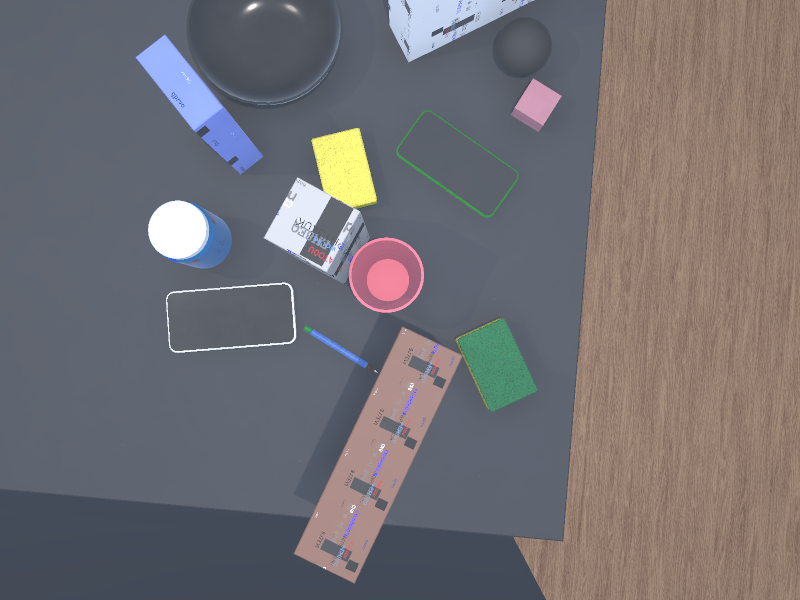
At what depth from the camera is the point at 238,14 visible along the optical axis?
32.59 inches

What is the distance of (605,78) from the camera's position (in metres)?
1.536

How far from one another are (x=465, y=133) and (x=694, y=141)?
36.78 inches

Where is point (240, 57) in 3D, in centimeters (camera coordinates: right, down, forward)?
(-20.1, -30.5, 83.0)

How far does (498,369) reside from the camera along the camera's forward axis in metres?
0.784

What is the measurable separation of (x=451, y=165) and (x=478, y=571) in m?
0.605

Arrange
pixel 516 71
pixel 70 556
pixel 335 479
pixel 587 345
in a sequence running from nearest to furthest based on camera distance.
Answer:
1. pixel 335 479
2. pixel 516 71
3. pixel 70 556
4. pixel 587 345

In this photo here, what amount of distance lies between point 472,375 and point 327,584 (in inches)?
14.19

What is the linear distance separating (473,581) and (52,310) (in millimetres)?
681

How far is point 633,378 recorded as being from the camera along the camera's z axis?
1.511 metres

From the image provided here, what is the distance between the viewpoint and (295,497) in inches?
32.11

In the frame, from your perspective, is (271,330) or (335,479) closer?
(335,479)

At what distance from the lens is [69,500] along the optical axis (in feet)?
3.804

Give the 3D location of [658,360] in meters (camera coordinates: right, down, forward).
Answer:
(0.592, 0.139, 1.512)

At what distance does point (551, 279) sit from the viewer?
82.5cm

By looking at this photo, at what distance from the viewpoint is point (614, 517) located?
1499 millimetres

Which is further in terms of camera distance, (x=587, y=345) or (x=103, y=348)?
(x=587, y=345)
